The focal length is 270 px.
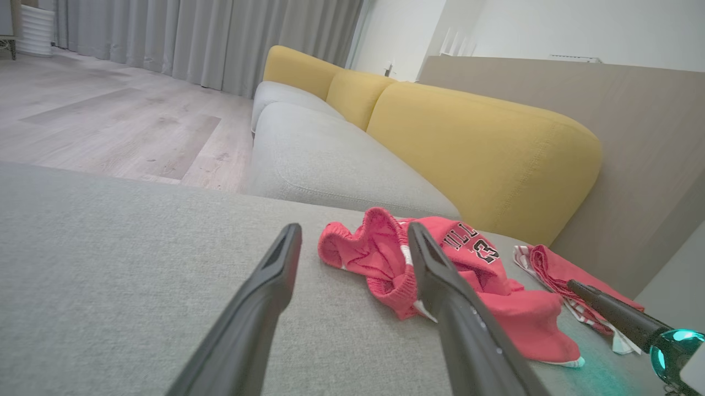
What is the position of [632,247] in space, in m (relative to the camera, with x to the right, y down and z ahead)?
(0.751, 0.101, 0.688)

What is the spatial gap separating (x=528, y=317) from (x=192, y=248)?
1.042 feet

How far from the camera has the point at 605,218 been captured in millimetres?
747

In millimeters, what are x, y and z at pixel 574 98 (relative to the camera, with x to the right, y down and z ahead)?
(740, -371, 868)

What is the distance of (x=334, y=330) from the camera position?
20.6 centimetres

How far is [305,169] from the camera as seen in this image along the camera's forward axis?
2.029 ft

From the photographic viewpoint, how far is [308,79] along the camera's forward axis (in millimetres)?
2510

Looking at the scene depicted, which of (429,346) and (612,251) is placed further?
(612,251)

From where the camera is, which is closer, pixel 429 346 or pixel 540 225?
pixel 429 346

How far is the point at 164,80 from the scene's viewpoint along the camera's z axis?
2641mm

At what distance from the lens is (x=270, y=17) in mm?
2909

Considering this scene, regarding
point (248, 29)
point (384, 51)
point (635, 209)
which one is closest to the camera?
point (635, 209)

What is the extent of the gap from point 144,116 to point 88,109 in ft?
0.832

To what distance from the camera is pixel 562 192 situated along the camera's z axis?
0.726 metres

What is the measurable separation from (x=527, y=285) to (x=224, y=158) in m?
1.427

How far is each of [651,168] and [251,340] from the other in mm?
1019

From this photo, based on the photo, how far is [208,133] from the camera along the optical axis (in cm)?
164.3

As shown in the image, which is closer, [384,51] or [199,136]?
[199,136]

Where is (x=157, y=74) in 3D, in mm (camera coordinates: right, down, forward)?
(-2058, -1428, 2755)

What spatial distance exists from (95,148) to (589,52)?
2087 mm

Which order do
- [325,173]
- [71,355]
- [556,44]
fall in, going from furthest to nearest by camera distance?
1. [556,44]
2. [325,173]
3. [71,355]

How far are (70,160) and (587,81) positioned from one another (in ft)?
5.915

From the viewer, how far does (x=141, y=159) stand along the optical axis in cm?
111.4
